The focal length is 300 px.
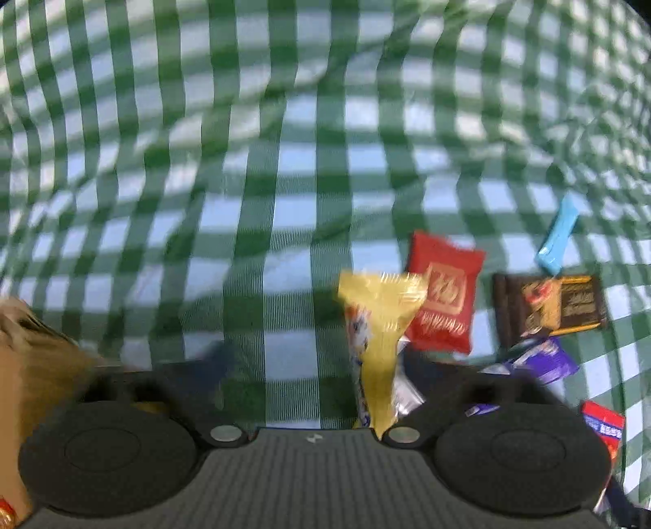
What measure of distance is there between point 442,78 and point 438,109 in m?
0.04

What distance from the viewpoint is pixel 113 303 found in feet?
0.66

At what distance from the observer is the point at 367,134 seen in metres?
0.26

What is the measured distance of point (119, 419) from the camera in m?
0.06

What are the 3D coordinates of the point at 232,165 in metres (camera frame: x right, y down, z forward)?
(-0.074, -0.094, 0.247)

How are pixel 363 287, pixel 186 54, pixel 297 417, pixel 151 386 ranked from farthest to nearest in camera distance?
pixel 186 54
pixel 297 417
pixel 363 287
pixel 151 386

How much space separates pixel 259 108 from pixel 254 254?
15.4cm

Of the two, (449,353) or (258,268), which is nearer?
(449,353)

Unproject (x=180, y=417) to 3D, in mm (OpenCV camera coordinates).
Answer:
(-34, 36, 63)

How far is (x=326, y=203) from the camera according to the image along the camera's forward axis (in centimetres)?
22.7

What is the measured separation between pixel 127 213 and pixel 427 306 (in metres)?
0.26

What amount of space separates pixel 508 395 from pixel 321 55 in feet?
0.99

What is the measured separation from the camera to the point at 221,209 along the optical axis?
0.23 meters

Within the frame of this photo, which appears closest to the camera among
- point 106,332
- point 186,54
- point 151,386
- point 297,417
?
point 151,386

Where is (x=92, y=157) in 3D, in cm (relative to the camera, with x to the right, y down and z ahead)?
(-27.0, -13.8, 27.0)

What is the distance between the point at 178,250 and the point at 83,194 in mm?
175

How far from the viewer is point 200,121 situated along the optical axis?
0.839 ft

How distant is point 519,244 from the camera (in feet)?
0.66

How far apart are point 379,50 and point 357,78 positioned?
3.9cm

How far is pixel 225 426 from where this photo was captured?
0.06m

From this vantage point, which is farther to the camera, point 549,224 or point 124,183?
point 124,183

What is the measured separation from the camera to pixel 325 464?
5.1 cm

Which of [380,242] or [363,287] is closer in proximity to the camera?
[363,287]
